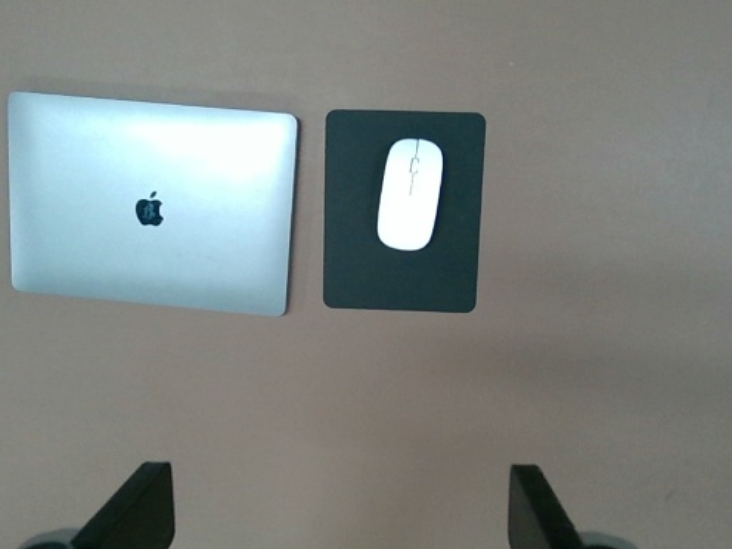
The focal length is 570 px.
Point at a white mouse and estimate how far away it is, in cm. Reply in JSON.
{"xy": [416, 160], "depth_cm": 57.5}
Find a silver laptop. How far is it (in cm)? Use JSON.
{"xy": [146, 204], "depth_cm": 60.2}
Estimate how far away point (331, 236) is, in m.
0.608
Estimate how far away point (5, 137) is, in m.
0.602
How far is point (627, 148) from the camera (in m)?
0.584
